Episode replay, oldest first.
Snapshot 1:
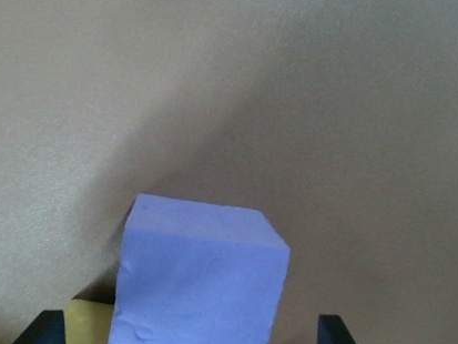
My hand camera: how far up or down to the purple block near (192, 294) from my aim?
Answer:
Up 2.0 cm.
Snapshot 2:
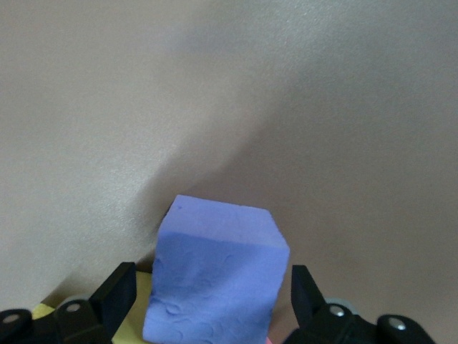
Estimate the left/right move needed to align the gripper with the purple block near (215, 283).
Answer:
Right 0.3 cm.
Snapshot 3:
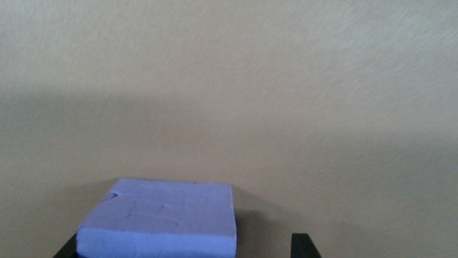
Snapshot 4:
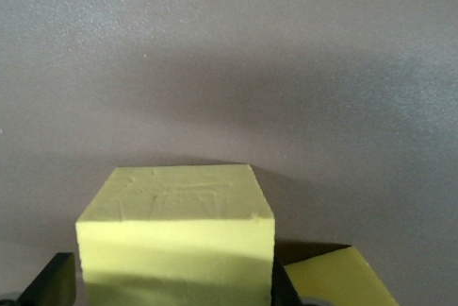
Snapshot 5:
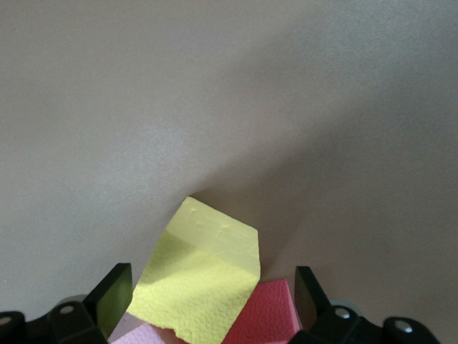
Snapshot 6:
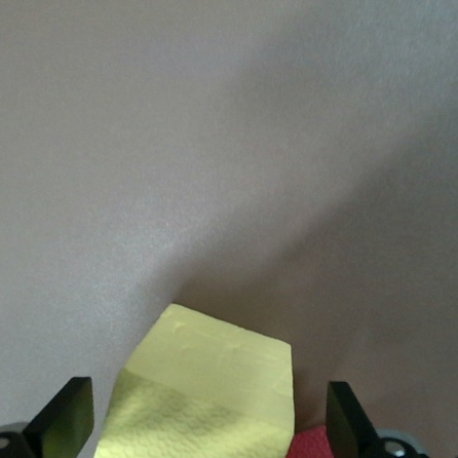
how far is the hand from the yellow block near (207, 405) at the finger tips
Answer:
4.2 cm.
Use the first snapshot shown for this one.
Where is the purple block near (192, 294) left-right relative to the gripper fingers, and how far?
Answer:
Right 0.1 cm.
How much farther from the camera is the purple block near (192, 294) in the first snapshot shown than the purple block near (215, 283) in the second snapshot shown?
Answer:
2.8 cm.
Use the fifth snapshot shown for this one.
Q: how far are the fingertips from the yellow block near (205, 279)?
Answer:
1.2 cm.
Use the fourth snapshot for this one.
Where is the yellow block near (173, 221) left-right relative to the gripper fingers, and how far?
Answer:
Right 0.5 cm.
